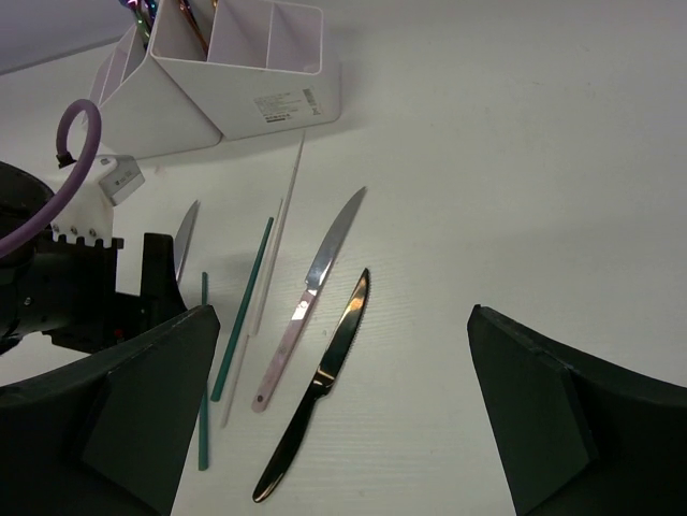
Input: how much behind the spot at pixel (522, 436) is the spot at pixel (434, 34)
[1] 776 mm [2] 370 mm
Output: [2] 370 mm
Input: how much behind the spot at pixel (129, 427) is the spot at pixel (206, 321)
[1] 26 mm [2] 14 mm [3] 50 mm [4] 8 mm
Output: [3] 50 mm
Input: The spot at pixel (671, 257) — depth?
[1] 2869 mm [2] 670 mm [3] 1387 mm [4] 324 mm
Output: [4] 324 mm
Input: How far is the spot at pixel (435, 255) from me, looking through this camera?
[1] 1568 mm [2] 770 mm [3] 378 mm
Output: [3] 378 mm
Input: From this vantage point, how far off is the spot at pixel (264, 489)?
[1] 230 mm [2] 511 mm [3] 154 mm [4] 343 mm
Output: [4] 343 mm
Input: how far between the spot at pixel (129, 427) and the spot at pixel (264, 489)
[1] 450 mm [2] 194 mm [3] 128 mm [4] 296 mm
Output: [4] 296 mm
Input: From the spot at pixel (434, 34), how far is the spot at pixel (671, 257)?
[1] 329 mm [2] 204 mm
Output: [1] 329 mm
